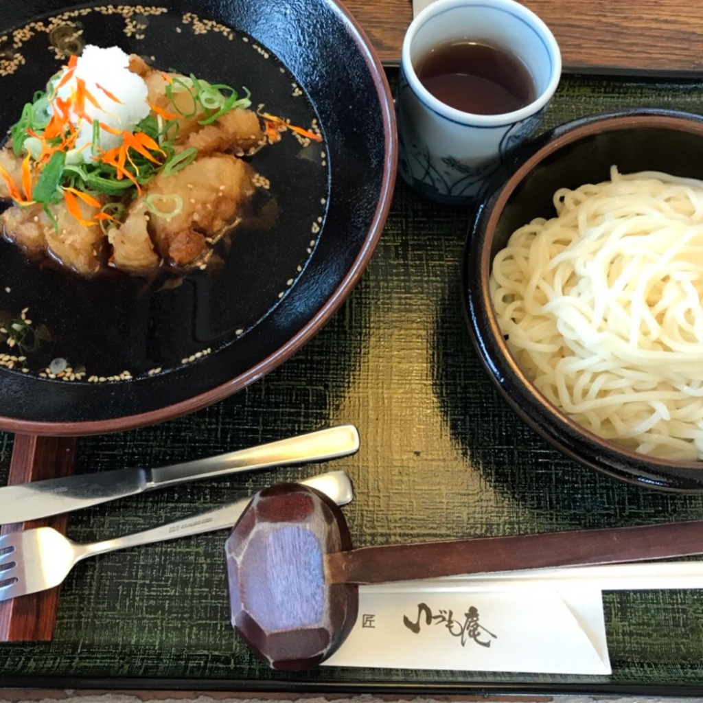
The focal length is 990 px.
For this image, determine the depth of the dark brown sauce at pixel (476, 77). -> 49.6cm
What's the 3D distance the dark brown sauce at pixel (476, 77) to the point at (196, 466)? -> 23.6cm
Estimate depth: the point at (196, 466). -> 45.7cm
